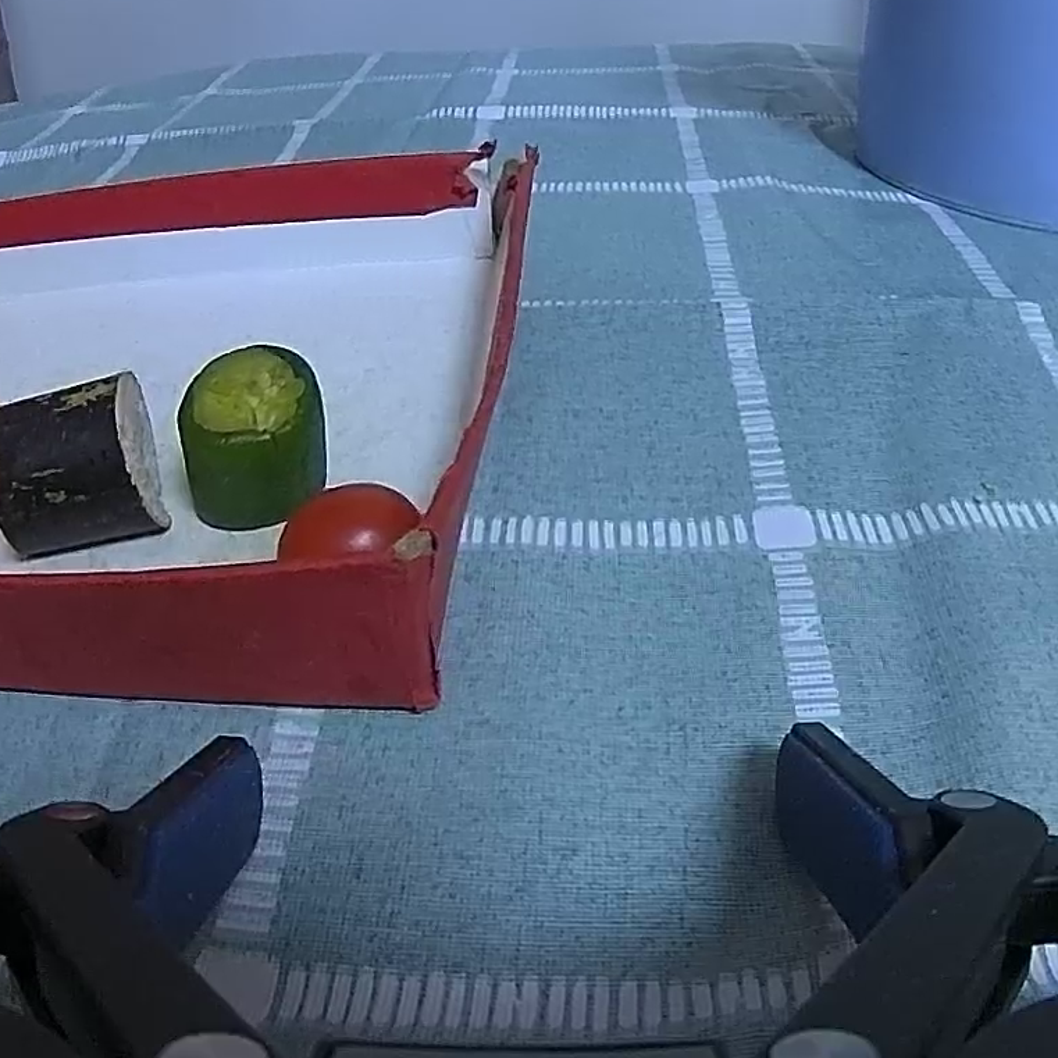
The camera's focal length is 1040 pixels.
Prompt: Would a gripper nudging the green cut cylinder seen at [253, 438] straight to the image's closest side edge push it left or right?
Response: left

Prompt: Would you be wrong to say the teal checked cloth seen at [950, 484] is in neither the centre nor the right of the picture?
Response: yes

